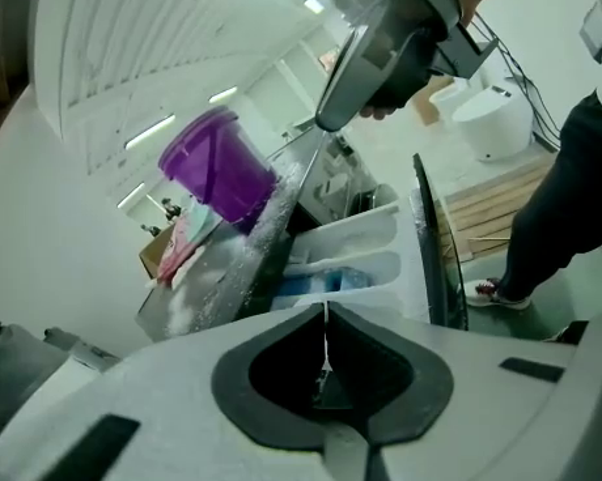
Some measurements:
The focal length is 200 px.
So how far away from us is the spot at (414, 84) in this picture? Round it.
5 inches
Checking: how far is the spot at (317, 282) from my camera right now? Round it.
8 inches
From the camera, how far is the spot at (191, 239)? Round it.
16 inches
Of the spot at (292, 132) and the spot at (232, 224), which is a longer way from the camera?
The spot at (292, 132)
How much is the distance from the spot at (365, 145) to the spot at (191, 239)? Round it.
126 inches
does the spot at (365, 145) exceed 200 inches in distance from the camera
Nope
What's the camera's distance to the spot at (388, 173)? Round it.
81 inches
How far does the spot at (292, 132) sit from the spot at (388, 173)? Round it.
158 inches
